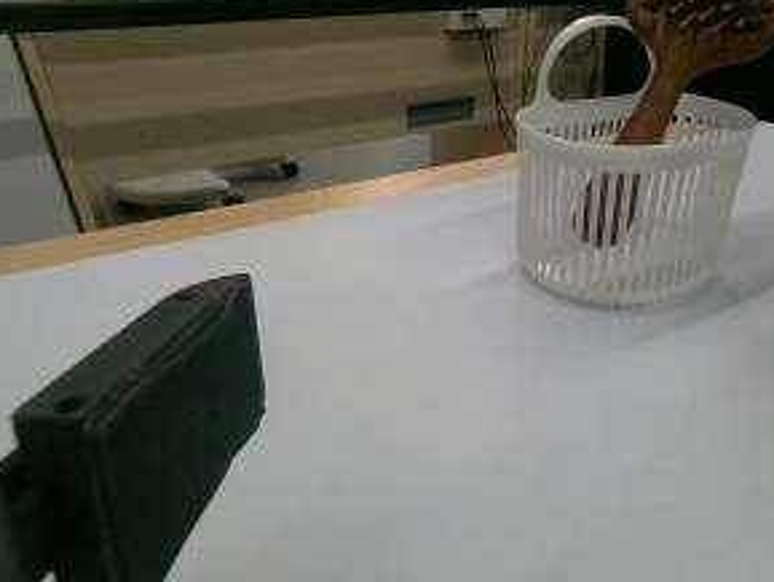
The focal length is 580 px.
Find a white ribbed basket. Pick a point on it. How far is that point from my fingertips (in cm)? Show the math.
Where the fingertips would meet: at (525, 293), depth: about 11.2 cm
White ribbed basket: at (638, 266), depth: about 30.5 cm
Ahead = object depth - fingertip depth = 30.5 - 11.2 = 19.3 cm
Right of the fingertips: about 7.8 cm
Down from the fingertips: about -0.2 cm
Distance = sqrt(ahead^2 + right^2 + down^2) = sqrt(19.3^2 + 7.8^2 + (-0.2)^2) = 20.8 cm
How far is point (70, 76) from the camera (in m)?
1.14
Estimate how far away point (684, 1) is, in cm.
29.6
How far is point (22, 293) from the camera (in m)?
0.33
